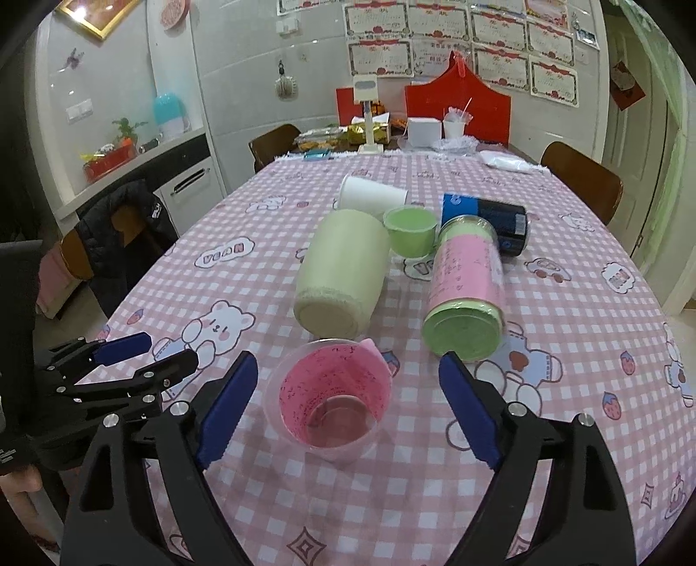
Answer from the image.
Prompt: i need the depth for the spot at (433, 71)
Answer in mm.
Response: The spot at (433, 71) appears at a camera distance of 843 millimeters.

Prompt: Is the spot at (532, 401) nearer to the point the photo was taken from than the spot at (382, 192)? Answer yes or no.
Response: yes

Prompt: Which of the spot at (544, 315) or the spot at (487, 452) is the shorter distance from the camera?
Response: Of the two, the spot at (544, 315) and the spot at (487, 452), the one nearest the camera is the spot at (487, 452).

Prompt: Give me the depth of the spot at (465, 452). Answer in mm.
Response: Seen from the camera, the spot at (465, 452) lies at a depth of 148 millimeters.

